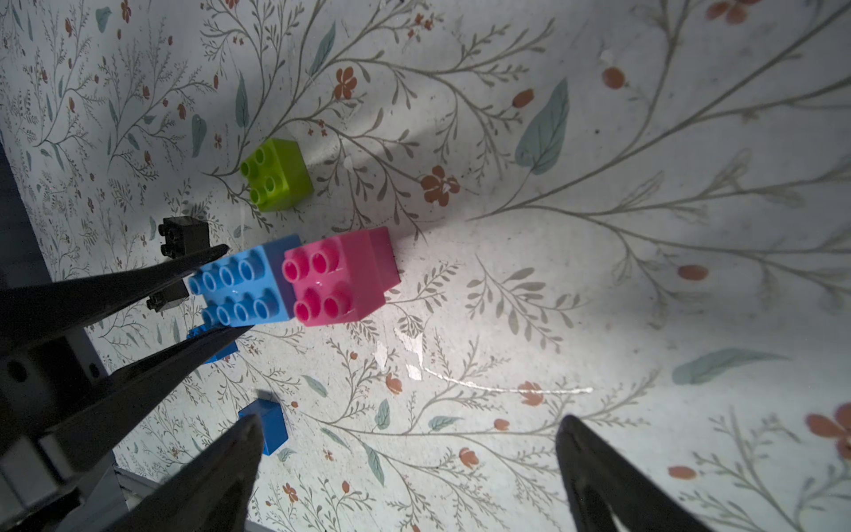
If the robot collected items in top-down order as shown in the photo, which of the pink brick located at column 341, row 272 or the lime green brick located at column 273, row 170 would be collected earlier?
Answer: The lime green brick.
For the lime green brick located at column 273, row 170 to come late in a sideways sweep across the picture, which side should the sweep start on, right or left?
Answer: Right.
Suppose a fan blew on the lime green brick located at column 273, row 170 from the side that faces away from the centre of the picture. Which way would it get pushed, right or left?
Answer: Right.
